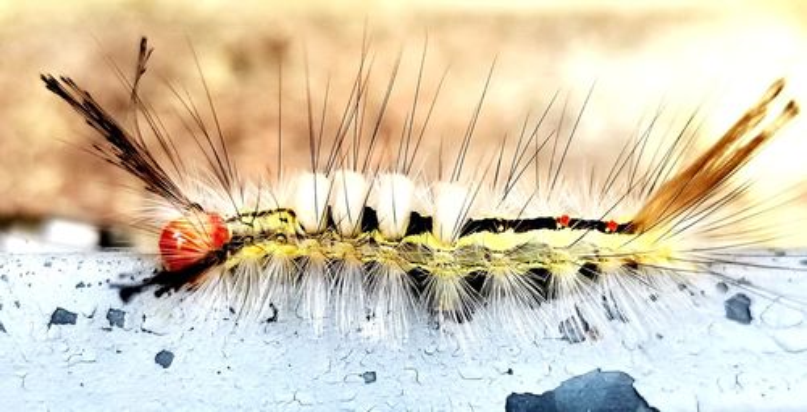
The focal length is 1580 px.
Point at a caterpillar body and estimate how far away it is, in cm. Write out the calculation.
Position in the image: (443, 227)
Endpoints: (152, 220), (765, 227)
Size in pixels = √((765 − 152)² + (227 − 220)²) = 613 px
True size ≈ 3.2 cm
Distance = focal length × true size ÷ size in pixels = 1580 × 3.2 ÷ 613 = 8.2 cm
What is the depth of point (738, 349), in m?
0.070
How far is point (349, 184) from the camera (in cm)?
8.4
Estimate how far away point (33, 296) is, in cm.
7.1
